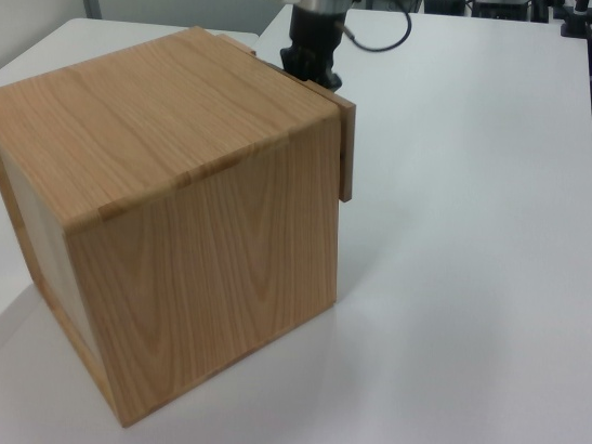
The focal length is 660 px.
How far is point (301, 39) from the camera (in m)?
0.908
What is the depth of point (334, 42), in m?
0.912
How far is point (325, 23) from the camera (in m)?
0.886
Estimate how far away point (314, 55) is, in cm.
93.1
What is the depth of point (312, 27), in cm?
89.2
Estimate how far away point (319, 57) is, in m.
0.921
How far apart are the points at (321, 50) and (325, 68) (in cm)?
2.8
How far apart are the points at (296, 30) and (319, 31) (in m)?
0.036
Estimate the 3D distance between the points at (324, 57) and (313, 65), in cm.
2.6
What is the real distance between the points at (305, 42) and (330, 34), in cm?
3.6
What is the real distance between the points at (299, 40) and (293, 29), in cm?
1.8
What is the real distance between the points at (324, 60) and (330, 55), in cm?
1.2
